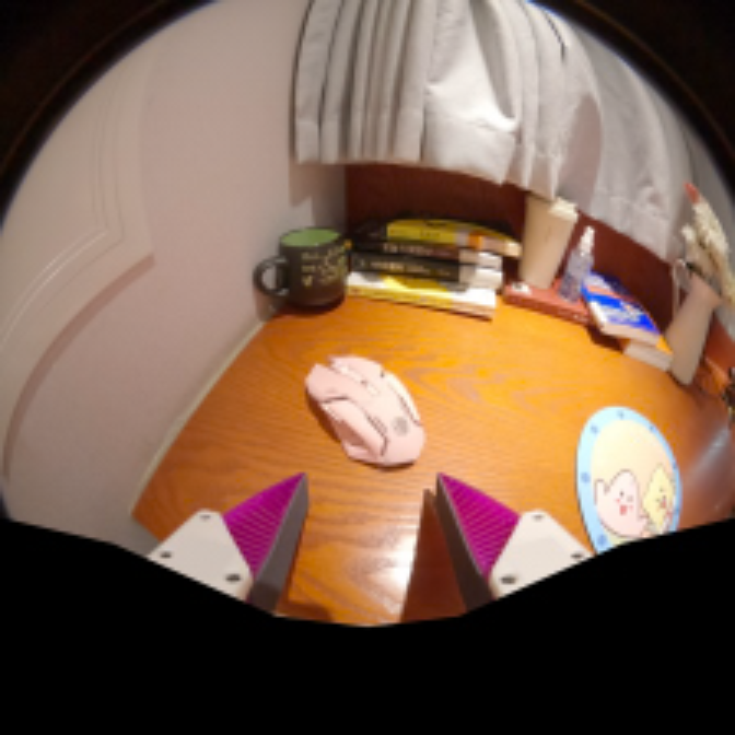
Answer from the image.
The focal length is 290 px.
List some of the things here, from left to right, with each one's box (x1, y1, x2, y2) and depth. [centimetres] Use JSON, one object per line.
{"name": "black mug", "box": [253, 226, 348, 305], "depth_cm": 31.5}
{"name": "pink computer mouse", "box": [305, 358, 427, 466], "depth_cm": 21.3}
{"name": "book", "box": [348, 272, 495, 318], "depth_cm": 36.0}
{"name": "book", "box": [351, 253, 502, 289], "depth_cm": 38.7}
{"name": "book", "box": [351, 236, 502, 269], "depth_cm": 39.2}
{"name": "book", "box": [354, 220, 522, 259], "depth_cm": 38.9}
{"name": "book", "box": [502, 279, 594, 325], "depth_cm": 39.0}
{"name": "white paper cup", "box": [518, 194, 578, 289], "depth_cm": 32.5}
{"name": "clear spray bottle", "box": [558, 226, 594, 302], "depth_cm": 33.3}

